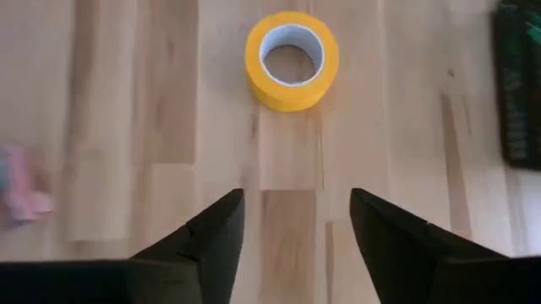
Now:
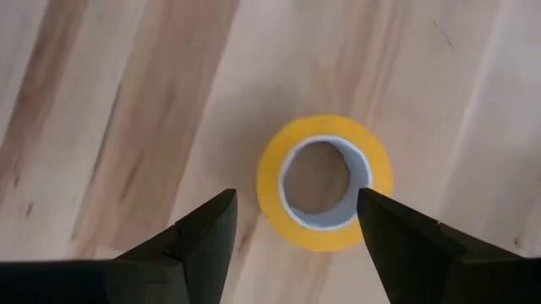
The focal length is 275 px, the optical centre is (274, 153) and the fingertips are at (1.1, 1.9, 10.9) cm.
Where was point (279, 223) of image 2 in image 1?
[273, 90]
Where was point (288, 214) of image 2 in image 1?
[275, 80]
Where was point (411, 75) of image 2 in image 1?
out of view
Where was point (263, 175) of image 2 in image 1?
[249, 62]
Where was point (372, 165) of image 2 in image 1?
[320, 36]
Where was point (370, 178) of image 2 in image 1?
[323, 50]
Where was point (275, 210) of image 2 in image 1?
[266, 82]
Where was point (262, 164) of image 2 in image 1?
[246, 53]
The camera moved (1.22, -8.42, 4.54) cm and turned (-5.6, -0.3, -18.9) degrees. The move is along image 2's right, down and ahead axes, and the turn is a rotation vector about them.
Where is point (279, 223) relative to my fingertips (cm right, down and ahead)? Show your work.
In image 1: (273, 90)
Lens distortion: small
With the camera's turn undone = (273, 90) rotated by (5.6, 0.3, 18.9) degrees = (300, 65)
Parallax in y = 65 - 223 = -158 px
Pixels from centre = 65 - 153 = -88 px
Depth = (focal length * move down - pixels from centre * move ahead) / parallax = (275 * (-8.42) - (-88) * 4.54) / (-158) = (-2315.5 - (-399.52)) / (-158) = -1915.98 / (-158) = 12.1 cm
Right of the camera = (x - centre x) * depth / focal length = (279 - 274) * 12.1 / 275 = 0.2 cm
Down from the camera = (y - centre y) * depth / focal length = (223 - 153) * 12.1 / 275 = 3.1 cm
From the fingertips = (right, down, depth) - fingertips = (0.2, 3.1, 12.1) - (1.1, 1.9, 10.9) = (-0.9, 1.2, 1.2) cm
Would the fingertips close on that exact spot? maybe
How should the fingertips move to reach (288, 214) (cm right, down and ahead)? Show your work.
In image 1: (275, 80)
Lens distortion: small
With the camera's turn undone = (275, 80) rotated by (5.6, 0.3, 18.9) degrees = (305, 56)
Parallax in y = 56 - 214 = -158 px
Pixels from centre = 56 - 153 = -97 px
Depth = (focal length * move down - pixels from centre * move ahead) / parallax = (275 * (-8.42) - (-97) * 4.54) / (-158) = (-2315.5 - (-440.38)) / (-158) = -1875.12 / (-158) = 11.9 cm
Right of the camera = (x - centre x) * depth / focal length = (288 - 274) * 11.9 / 275 = 0.6 cm
Down from the camera = (y - centre y) * depth / focal length = (214 - 153) * 11.9 / 275 = 2.6 cm
From the fingertips = (right, down, depth) - fingertips = (0.6, 2.6, 11.9) - (1.1, 1.9, 10.9) = (-0.5, 0.7, 1.0) cm
Would the fingertips close on that exact spot? maybe
